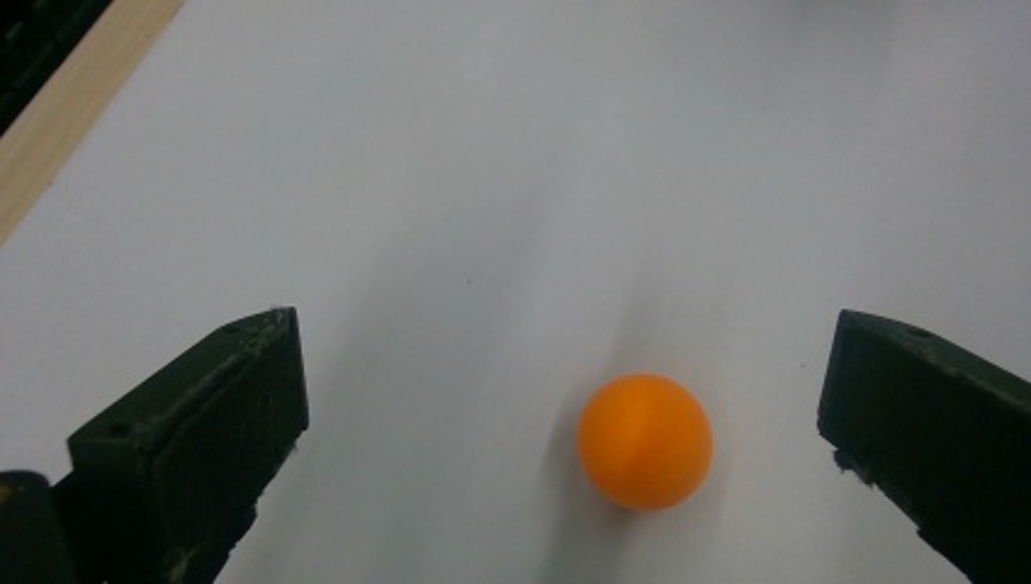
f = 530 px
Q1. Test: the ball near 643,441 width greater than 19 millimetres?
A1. Yes

